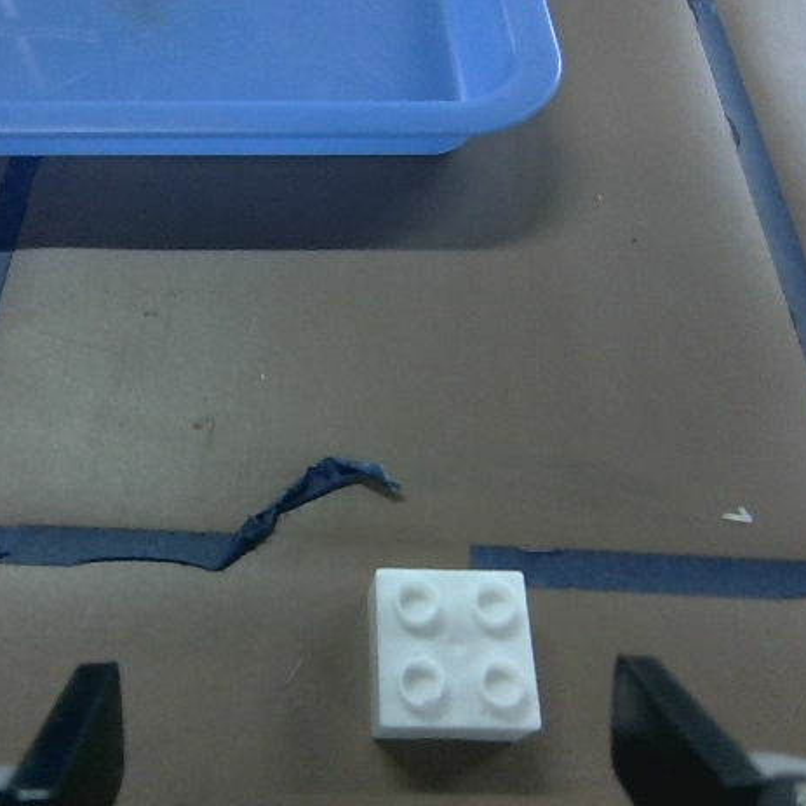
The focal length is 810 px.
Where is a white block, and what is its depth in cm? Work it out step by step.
Position in the image: (451, 662)
Endpoints: (455, 571), (455, 738)
Size in pixels = 738 - 571 = 167 px
True size ≈ 3.3 cm
Distance = focal length * true size / size in pixels = 810 * 3.3 / 167 = 16.0 cm
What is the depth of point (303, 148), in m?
0.24
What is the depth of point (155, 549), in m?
0.20
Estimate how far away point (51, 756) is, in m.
0.12
